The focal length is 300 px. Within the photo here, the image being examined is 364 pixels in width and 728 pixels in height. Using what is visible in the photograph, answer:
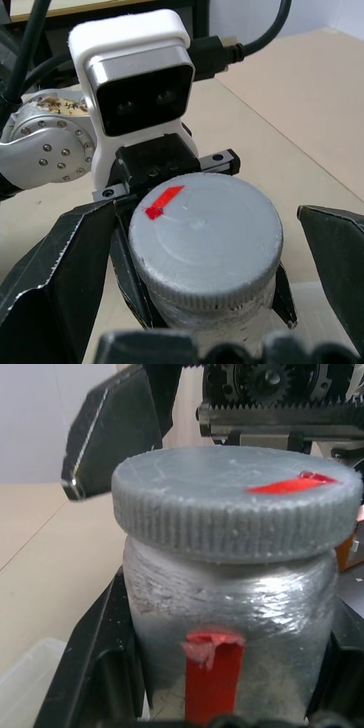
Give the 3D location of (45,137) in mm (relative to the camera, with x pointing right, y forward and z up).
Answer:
(-87, 190, 28)

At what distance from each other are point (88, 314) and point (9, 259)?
0.296 metres

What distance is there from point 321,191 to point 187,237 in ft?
1.060

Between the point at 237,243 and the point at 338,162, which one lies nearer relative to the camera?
the point at 237,243

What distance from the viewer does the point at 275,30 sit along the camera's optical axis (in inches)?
5.76

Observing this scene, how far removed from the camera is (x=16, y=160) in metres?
0.197

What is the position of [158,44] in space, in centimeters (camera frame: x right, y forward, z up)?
(-0.9, 11.4, 5.2)

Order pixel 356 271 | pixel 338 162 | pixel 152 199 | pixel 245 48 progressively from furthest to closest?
pixel 338 162 → pixel 245 48 → pixel 152 199 → pixel 356 271

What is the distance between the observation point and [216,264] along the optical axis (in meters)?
0.083

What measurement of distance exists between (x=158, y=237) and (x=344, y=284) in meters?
0.052

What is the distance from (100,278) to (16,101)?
4.09 inches

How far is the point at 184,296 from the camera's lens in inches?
3.08

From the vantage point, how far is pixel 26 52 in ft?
0.398

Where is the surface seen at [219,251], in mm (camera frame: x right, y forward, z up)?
(11, 86, -20)

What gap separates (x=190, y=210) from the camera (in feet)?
0.317

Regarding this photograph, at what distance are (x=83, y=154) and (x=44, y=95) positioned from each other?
4.6cm

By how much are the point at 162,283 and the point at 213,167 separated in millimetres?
80

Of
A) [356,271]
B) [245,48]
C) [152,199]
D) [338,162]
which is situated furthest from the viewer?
[338,162]

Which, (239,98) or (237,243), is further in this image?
(239,98)

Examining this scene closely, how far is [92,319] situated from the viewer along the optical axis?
0.247ft

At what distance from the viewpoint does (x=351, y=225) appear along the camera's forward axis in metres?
0.076

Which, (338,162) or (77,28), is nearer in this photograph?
(77,28)

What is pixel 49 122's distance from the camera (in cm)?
18.7
